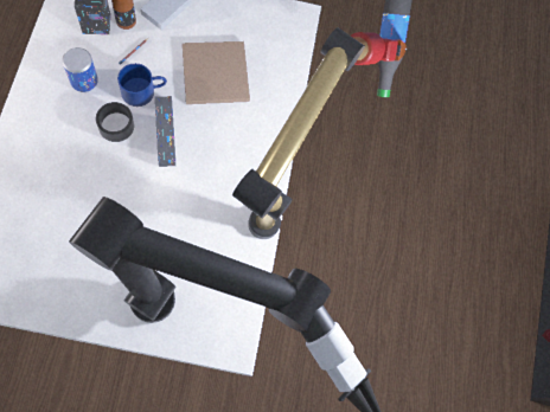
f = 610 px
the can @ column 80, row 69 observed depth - 1.50m
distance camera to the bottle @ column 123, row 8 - 1.59m
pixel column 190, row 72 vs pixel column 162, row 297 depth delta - 0.29m
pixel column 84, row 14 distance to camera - 1.57m
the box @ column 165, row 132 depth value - 1.55m
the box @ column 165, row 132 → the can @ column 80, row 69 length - 0.26m
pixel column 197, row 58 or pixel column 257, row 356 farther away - pixel column 257, row 356
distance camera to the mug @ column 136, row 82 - 1.63m
